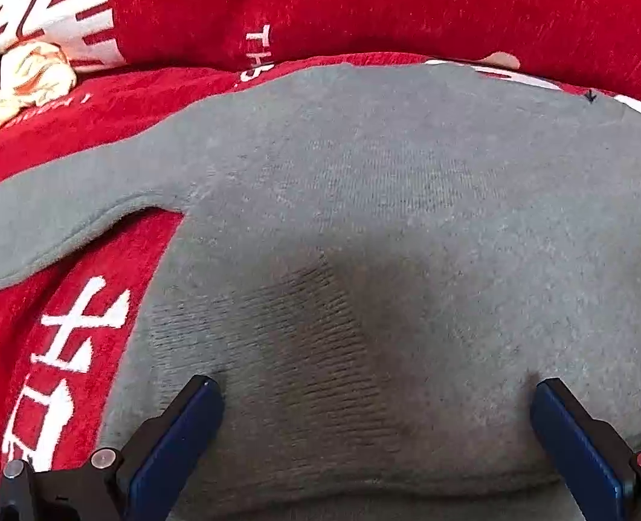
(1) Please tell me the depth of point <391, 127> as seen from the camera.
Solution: 21.2 cm
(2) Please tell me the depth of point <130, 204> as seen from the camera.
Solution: 18.5 cm
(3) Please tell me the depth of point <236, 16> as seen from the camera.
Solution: 32.9 cm
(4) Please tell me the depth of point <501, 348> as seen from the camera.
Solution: 11.3 cm
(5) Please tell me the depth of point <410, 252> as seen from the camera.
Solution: 14.6 cm
